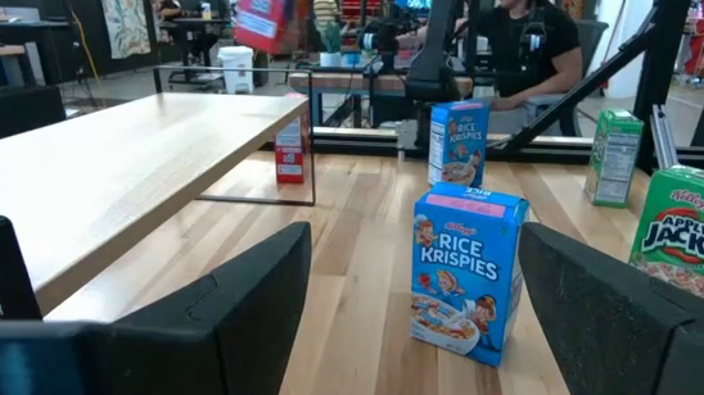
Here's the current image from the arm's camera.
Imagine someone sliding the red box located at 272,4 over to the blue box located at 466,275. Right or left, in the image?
Right.
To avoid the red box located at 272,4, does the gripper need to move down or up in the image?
Down.
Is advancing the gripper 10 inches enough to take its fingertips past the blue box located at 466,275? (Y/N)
Y.
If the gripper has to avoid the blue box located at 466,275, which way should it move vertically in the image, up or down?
Up.
